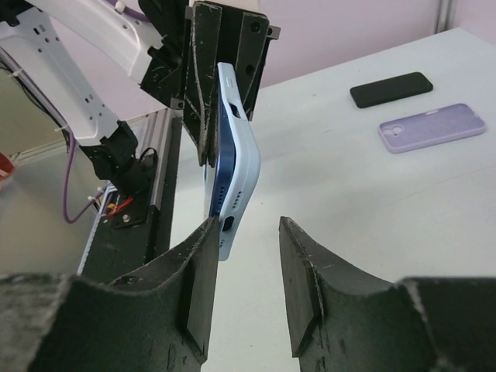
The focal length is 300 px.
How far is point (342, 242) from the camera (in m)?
0.415
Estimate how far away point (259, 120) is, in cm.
68.1
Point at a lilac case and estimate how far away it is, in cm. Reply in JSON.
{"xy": [455, 122], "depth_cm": 49.8}
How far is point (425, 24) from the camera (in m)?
0.745
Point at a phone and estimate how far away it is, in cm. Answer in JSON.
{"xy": [412, 84], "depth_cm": 59.7}
